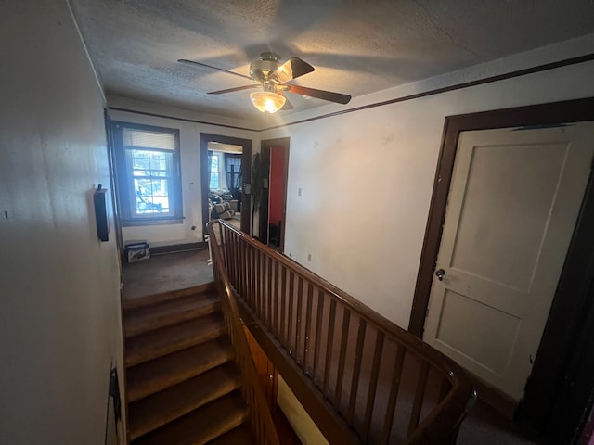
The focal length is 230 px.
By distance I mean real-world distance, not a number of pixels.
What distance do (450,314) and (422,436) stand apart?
150 centimetres

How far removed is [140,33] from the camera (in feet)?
4.95

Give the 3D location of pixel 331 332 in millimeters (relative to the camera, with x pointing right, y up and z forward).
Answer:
(217, -685, 1425)

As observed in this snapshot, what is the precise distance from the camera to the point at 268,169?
4.40 meters

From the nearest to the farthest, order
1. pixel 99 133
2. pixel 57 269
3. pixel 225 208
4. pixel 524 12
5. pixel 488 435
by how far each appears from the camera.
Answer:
pixel 57 269 → pixel 524 12 → pixel 488 435 → pixel 99 133 → pixel 225 208

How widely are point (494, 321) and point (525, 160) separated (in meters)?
1.12

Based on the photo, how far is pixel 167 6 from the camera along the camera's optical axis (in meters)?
1.23

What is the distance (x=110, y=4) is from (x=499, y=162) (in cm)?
254

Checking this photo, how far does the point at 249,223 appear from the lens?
15.5 feet

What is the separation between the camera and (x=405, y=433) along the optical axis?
133 centimetres

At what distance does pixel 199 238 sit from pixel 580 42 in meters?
4.55

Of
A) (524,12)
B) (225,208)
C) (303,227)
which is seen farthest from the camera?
(225,208)

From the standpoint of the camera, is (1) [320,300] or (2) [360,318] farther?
(1) [320,300]

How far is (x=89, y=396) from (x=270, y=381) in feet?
10.8

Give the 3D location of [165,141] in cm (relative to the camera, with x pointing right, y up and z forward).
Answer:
(-206, 127, 359)

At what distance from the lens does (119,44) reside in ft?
5.53

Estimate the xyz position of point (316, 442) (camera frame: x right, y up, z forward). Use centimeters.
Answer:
(23, -250, 260)

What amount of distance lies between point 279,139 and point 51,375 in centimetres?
379

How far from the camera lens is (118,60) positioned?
196cm

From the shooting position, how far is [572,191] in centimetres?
132

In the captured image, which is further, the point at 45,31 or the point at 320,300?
the point at 320,300

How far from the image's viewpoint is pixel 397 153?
2.21 meters

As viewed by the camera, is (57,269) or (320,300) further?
(320,300)
